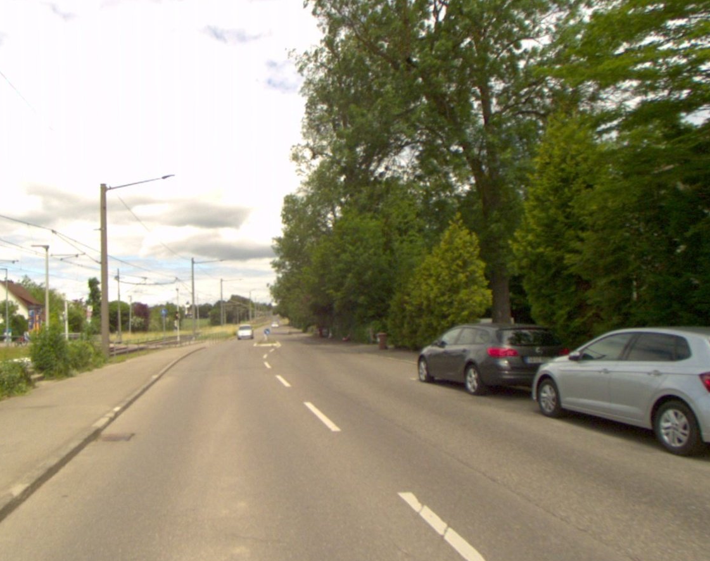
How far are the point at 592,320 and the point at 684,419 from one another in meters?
9.36

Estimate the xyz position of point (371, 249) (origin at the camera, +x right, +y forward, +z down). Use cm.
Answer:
(55, 4171, -209)

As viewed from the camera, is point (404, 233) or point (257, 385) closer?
point (257, 385)

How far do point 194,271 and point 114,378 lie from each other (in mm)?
46751

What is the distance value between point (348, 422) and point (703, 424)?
14.6 ft

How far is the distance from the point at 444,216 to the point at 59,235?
63.5 ft

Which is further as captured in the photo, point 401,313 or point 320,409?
point 401,313

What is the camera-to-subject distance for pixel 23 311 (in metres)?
70.1

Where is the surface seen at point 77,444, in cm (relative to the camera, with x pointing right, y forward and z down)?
(-382, 713, 223)

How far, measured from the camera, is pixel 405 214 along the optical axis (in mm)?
47669

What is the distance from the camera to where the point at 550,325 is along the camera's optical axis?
57.5 ft

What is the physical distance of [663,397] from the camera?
7.53 m

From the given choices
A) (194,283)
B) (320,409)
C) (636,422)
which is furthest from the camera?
(194,283)

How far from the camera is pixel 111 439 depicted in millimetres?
7928

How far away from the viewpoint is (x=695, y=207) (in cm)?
1289

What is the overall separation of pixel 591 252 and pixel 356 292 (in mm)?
27019

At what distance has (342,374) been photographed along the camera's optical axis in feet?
58.4

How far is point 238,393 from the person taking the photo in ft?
43.1

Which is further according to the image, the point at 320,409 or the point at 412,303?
the point at 412,303

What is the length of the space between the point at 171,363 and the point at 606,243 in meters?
15.3

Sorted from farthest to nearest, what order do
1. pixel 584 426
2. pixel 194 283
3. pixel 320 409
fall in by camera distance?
1. pixel 194 283
2. pixel 320 409
3. pixel 584 426

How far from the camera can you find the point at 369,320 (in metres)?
41.6

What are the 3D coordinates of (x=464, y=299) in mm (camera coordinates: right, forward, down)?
(3840, 24033, 800)
